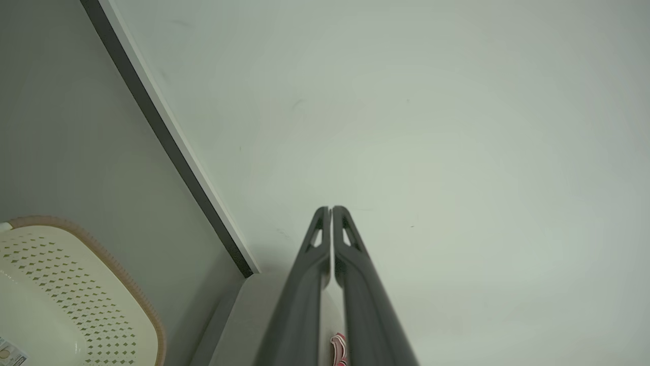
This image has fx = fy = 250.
### Depth reading at the spot at column 508, row 339?
Seen from the camera, the spot at column 508, row 339 lies at a depth of 39.2 inches.

### Depth reading at the spot at column 474, row 205?
Seen from the camera, the spot at column 474, row 205 lies at a depth of 26.3 inches.

### Depth reading at the spot at column 133, row 212?
Seen from the camera, the spot at column 133, row 212 lies at a depth of 21.2 inches.

### Depth reading at the spot at column 559, row 130?
Seen from the camera, the spot at column 559, row 130 lies at a depth of 21.3 inches.

### Depth reading at the spot at column 151, row 136?
Seen from the camera, the spot at column 151, row 136 lies at a depth of 24.1 inches.

### Depth reading at the spot at column 293, row 170?
Seen from the camera, the spot at column 293, row 170 lies at a depth of 25.8 inches.

